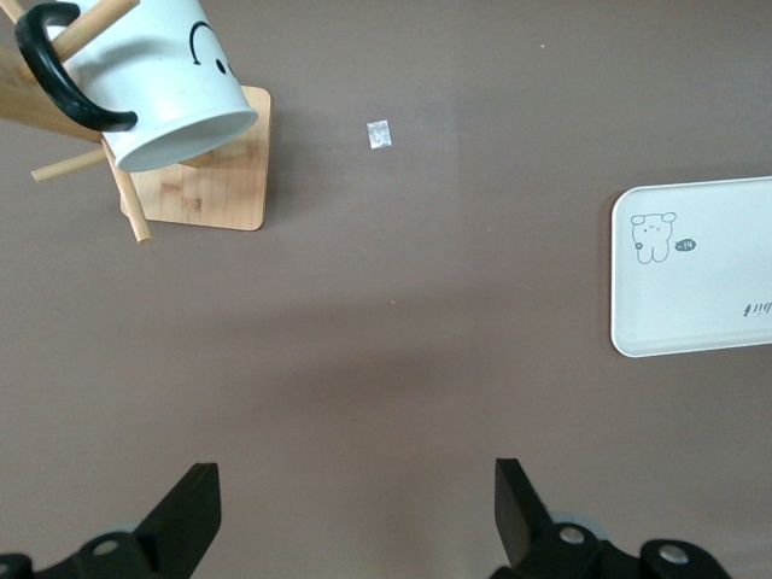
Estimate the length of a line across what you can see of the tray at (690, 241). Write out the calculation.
True size ~ 21.9 cm
Edge pixels: (691, 183), (691, 351)
Size in the image = 351 - 183 = 168 px
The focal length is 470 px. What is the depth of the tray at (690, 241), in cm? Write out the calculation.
Depth = focal length * true size / size in the image = 470 * 21.9 / 168 = 61.3 cm
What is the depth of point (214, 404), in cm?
59.0
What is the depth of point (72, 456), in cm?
58.9
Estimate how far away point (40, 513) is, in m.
0.600
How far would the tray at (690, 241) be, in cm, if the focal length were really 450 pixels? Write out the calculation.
Depth = focal length * true size / size in the image = 450 * 21.9 / 168 = 58.7 cm
